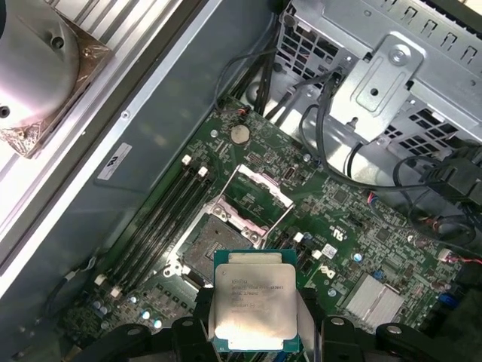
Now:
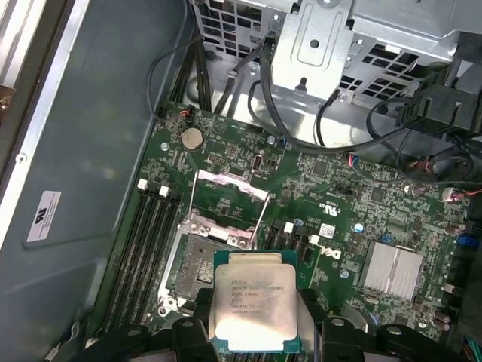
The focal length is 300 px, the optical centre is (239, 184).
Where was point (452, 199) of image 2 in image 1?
[446, 260]
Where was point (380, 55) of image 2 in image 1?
[426, 118]
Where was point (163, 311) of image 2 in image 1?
[167, 273]
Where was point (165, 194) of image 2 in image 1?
[202, 175]
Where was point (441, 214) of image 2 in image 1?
[433, 270]
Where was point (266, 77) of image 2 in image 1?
[324, 105]
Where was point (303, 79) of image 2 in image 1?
[355, 118]
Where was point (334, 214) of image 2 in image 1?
[340, 239]
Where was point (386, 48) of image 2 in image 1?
[433, 114]
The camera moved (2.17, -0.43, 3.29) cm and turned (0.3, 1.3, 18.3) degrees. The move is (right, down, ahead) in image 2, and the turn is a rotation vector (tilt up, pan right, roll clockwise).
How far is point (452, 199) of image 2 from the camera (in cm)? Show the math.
Same point in image 1: (446, 260)
Lens distortion: small
Corrected for the turn = (446, 260) rotated by (-0.3, -1.3, -18.3) degrees = (450, 194)
Disparity in y = 194 - 199 = -5 px, too small to triangulate
Estimated depth ≈ 27.0 cm
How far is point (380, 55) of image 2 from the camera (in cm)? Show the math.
Same point in image 1: (426, 118)
Lens distortion: small
Corrected for the turn = (426, 118) rotated by (-0.3, -1.3, -18.3) degrees = (387, 67)
Disparity in y = 67 - 55 = 12 px
Pixels from centre = 67 - 184 = -117 px
Depth = (focal length × move down - pixels from centre × move ahead) / disparity = (300 × (-0.43) - (-117) × 3.29) / 12 = (-129 - (-384.93)) / 12 = 255.93 / 12 = 21.3 cm
